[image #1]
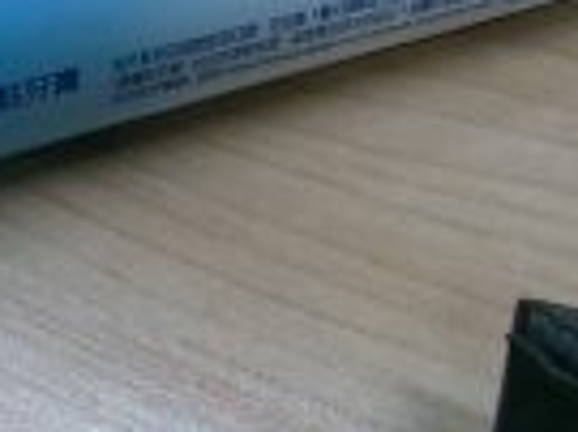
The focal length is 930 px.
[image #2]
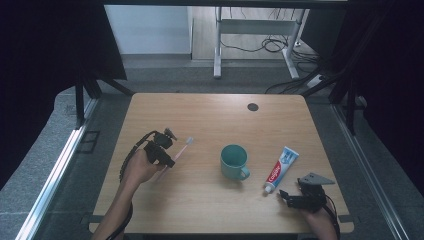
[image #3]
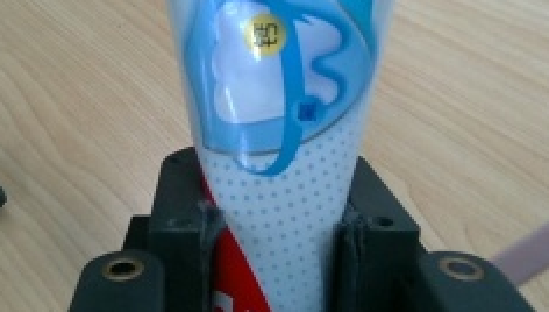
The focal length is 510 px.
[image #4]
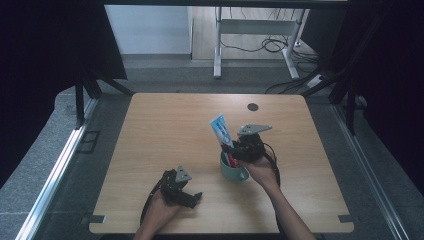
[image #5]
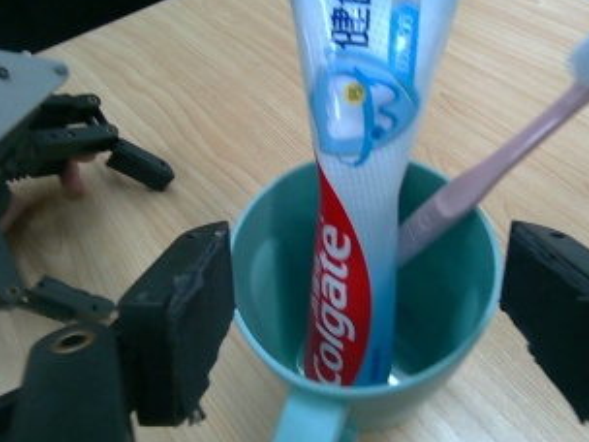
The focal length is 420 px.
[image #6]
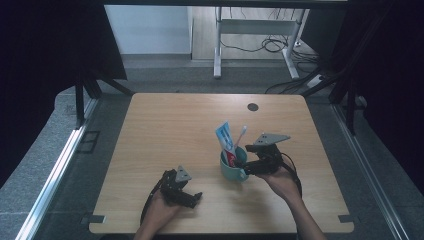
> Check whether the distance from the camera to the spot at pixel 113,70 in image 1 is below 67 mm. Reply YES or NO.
NO
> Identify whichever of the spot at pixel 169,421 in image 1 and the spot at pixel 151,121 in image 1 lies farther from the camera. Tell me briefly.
That would be the spot at pixel 151,121 in image 1.
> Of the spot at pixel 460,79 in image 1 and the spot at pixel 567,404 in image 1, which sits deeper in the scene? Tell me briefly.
The spot at pixel 460,79 in image 1 is farther.
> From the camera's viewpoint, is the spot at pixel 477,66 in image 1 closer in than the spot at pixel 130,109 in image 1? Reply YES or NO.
NO
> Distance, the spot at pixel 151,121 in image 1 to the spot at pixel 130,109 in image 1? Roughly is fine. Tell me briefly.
The distance is about 13 mm.
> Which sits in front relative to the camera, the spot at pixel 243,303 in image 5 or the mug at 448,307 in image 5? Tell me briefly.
Closer: the spot at pixel 243,303 in image 5
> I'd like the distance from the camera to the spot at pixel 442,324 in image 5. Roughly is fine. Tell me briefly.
About 176 mm.
